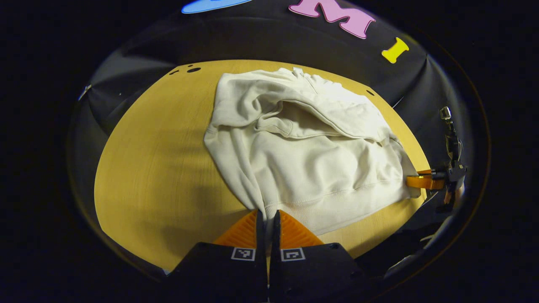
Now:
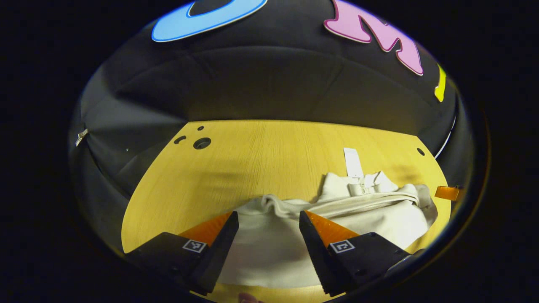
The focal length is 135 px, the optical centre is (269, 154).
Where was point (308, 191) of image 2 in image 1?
hidden
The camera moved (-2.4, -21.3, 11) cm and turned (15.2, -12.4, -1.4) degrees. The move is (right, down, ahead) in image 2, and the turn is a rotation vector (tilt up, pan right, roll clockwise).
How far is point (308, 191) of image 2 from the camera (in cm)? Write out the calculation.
In image 1: hidden, so can't triangulate
Estimated depth ≈ 24.0 cm
